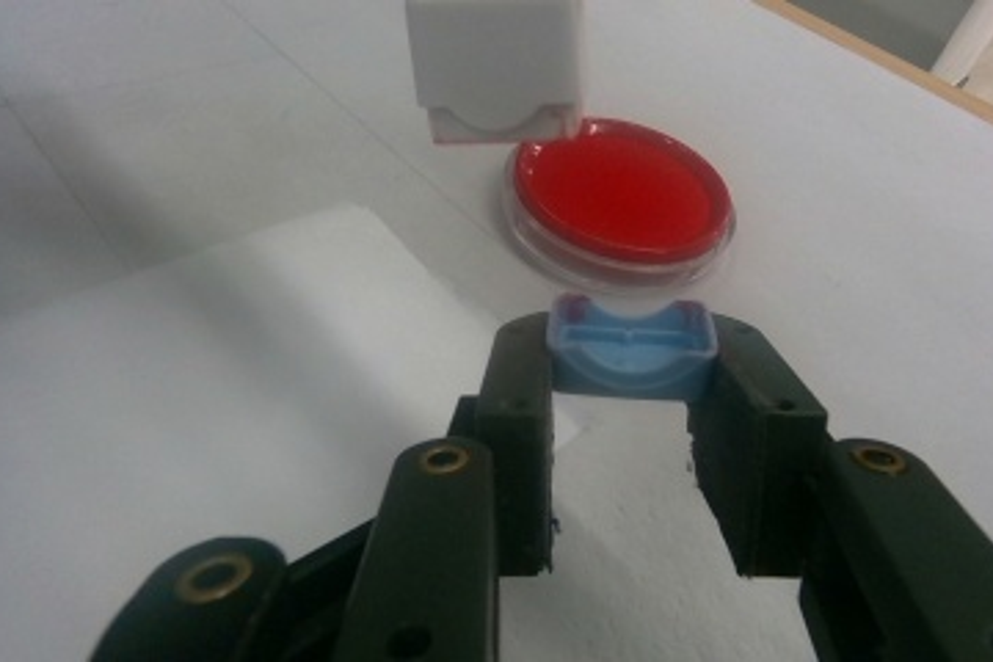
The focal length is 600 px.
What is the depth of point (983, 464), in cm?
17.1
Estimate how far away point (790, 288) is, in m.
0.21
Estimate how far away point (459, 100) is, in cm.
8.7
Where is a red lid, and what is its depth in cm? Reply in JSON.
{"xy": [622, 191], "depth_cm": 20.1}
